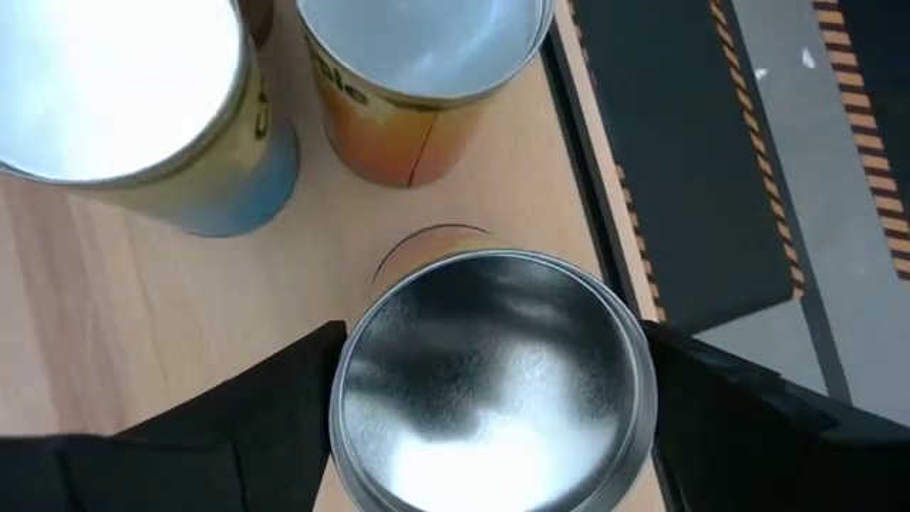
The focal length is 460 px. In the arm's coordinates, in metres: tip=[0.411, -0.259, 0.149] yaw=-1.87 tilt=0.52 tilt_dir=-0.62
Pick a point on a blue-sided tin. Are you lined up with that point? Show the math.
Blue-sided tin: pixel (115, 86)
Going straight down, the gripper lands at: (498, 335)
Gap right in the image ≈ -0.088 m
Gap up in the image ≈ 0.054 m
Image right, in the arm's axes = (cos(yaw), sin(yaw)) = (cos(-1.87), sin(-1.87)) = (-0.295, -0.956)
Image up, in the arm's axes = (-sin(yaw), cos(yaw)) = (0.956, -0.295)
Move = gap right × image right + gap up × image up = -0.088 × (-0.295, -0.956) + 0.054 × (0.956, -0.295) = (0.078, 0.068) m
Target = tip + move = (0.411, -0.259) + (0.078, 0.068) = (0.489, -0.191) m
Distance to move = √(0.078² + 0.068²) = 0.103 m
Lined up (within 0.02 m)? 0.103 ≥ 0.02, so no
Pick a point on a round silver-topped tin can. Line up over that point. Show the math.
Round silver-topped tin can: pixel (489, 377)
Going straight down, the gripper lands at: (498, 335)
Gap right in the image ≈ -0.007 m
Gap up in the image ≈ -0.008 m
Image right, in the arm's axes = (cos(yaw), sin(yaw)) = (cos(-1.87), sin(-1.87)) = (-0.295, -0.956)
Image up, in the arm's axes = (-sin(yaw), cos(yaw)) = (0.956, -0.295)
Move = gap right × image right + gap up × image up = -0.007 × (-0.295, -0.956) + (-0.008) × (0.956, -0.295) = (-0.006, 0.009) m
Target = tip + move = (0.411, -0.259) + (-0.006, 0.009) = (0.405, -0.250) m
Distance to move = √((-0.006)² + 0.009²) = 0.011 m
Lined up before moving (within 0.02 m)? 0.011 < 0.02, so yes
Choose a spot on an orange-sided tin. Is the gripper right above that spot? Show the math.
Orange-sided tin: pixel (413, 64)
Going straight down, the gripper lands at: (498, 335)
Gap right in the image ≈ -0.022 m
Gap up in the image ≈ 0.063 m
Image right, in the arm's axes = (cos(yaw), sin(yaw)) = (cos(-1.87), sin(-1.87)) = (-0.295, -0.956)
Image up, in the arm's axes = (-sin(yaw), cos(yaw)) = (0.956, -0.295)
Move = gap right × image right + gap up × image up = -0.022 × (-0.295, -0.956) + 0.063 × (0.956, -0.295) = (0.067, 0.002) m
Target = tip + move = (0.411, -0.259) + (0.067, 0.002) = (0.478, -0.257) m
Distance to move = √(0.067² + 0.002²) = 0.067 m
Lined up (within 0.02 m)? 0.067 ≥ 0.02, so no
